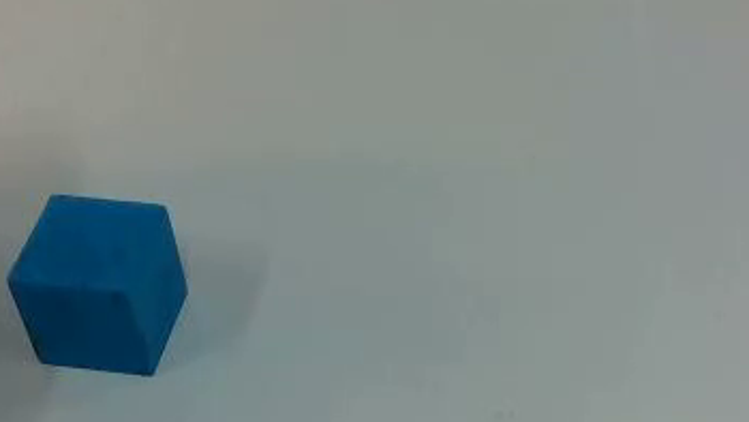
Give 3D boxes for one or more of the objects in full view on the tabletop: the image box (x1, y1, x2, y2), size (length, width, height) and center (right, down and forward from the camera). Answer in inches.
blue cube: [9, 195, 186, 375]; [2.0, 1.9, 1.9]; [-4.2, 1.3, 20.4] in

